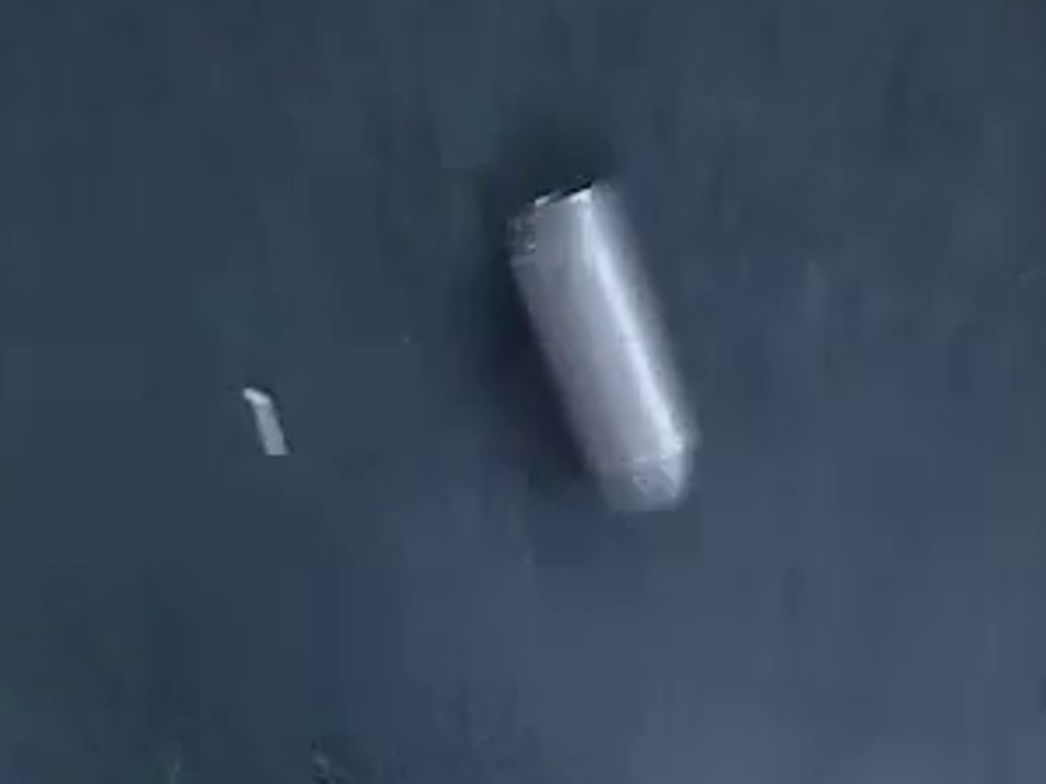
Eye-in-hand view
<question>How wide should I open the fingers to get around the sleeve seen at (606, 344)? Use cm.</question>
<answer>1.7 cm</answer>
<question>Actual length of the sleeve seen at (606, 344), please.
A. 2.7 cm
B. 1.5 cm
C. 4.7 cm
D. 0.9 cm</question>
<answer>C. 4.7 cm</answer>
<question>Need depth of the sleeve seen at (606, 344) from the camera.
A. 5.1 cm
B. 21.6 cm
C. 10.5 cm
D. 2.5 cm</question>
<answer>B. 21.6 cm</answer>
